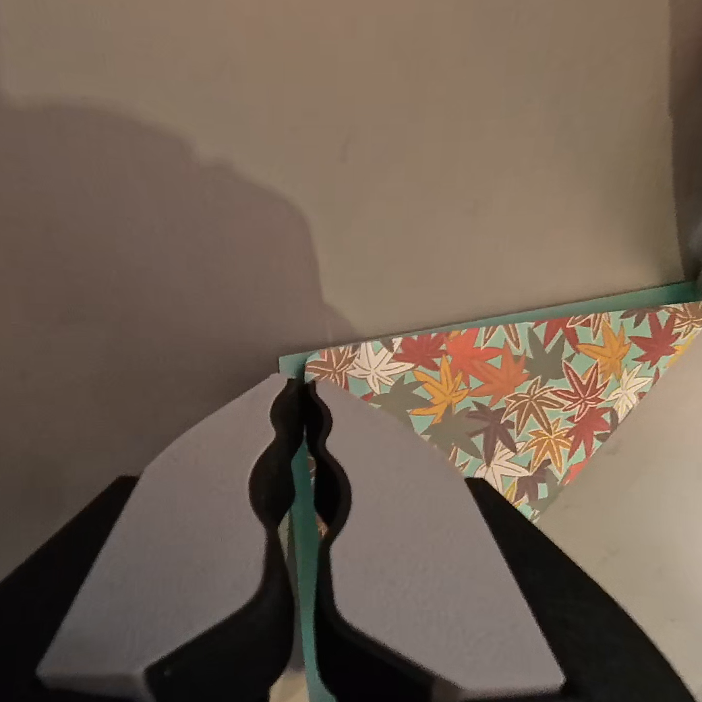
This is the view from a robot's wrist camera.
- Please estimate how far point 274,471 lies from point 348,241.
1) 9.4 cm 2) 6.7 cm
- 2)
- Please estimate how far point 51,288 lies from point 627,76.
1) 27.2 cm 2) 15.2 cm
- 2)
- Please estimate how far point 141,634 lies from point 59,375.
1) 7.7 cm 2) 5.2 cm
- 1)
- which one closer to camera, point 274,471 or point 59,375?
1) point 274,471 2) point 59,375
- 1)
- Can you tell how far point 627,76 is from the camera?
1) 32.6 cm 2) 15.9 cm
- 2)
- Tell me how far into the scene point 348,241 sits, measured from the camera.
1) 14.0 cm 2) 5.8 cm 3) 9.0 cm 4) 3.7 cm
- 1)
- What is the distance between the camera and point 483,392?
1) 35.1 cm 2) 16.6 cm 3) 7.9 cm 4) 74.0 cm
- 2)
